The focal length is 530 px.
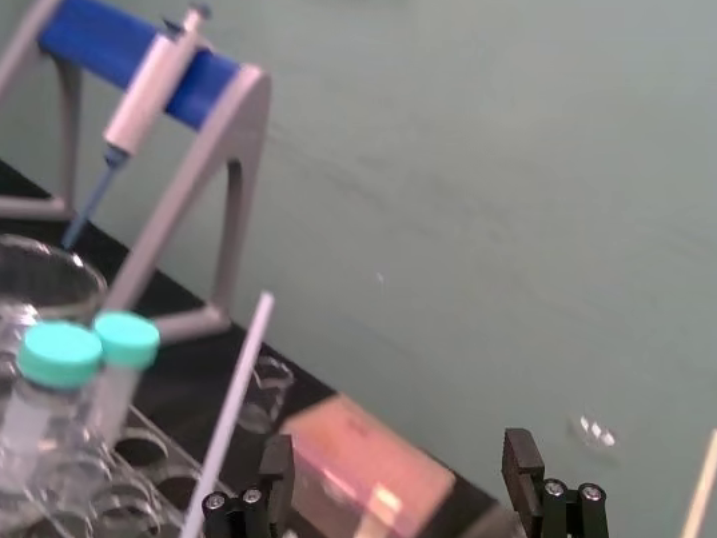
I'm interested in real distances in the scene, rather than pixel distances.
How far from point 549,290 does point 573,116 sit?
0.228 m

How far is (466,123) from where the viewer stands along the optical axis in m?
0.731

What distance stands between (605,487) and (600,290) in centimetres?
26.1

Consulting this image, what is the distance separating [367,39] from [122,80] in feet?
1.350

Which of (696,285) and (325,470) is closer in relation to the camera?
(325,470)

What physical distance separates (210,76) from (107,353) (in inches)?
11.37

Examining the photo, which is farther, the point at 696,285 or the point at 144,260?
the point at 696,285

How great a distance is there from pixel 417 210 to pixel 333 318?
224 mm

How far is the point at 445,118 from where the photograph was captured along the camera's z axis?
745 mm

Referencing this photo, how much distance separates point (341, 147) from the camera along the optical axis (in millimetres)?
825

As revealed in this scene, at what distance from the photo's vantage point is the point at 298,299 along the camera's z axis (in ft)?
2.892

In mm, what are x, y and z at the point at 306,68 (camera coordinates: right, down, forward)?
(-84, -323, 843)

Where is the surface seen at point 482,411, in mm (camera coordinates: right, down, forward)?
(178, 205, 750)

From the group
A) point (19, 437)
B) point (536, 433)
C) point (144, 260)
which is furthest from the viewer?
point (536, 433)

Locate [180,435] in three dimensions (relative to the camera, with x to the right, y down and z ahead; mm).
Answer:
(-136, 128, 406)

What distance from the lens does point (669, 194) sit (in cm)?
62.5

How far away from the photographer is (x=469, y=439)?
30.03 inches

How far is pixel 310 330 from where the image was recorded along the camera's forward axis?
34.47 inches

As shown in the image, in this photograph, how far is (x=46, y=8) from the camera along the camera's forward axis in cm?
54.4

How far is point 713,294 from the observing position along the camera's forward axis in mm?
613

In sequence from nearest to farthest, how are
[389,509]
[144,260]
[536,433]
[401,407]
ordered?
[389,509], [144,260], [536,433], [401,407]

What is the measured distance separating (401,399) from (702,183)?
497 millimetres

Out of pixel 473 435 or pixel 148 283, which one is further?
pixel 473 435
